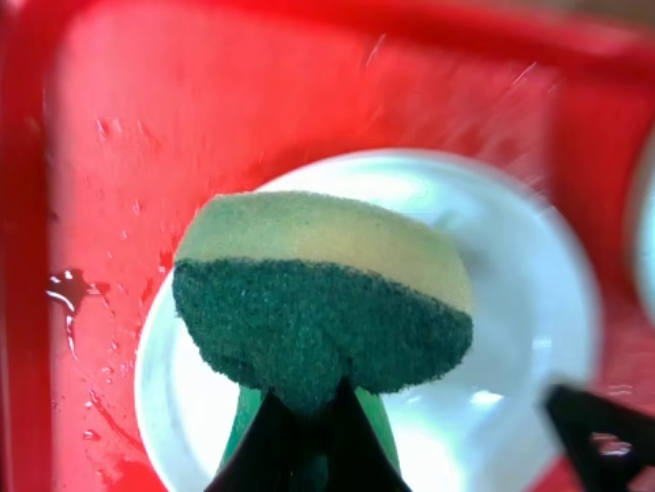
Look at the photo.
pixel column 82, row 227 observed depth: 16.0 centimetres
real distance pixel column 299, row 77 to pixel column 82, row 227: 9.7 centimetres
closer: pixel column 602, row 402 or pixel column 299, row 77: pixel column 299, row 77
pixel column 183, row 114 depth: 15.5 centimetres
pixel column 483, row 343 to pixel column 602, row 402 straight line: 5.0 centimetres
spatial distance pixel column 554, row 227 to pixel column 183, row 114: 15.7 centimetres
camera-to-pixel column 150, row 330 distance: 17.3 centimetres
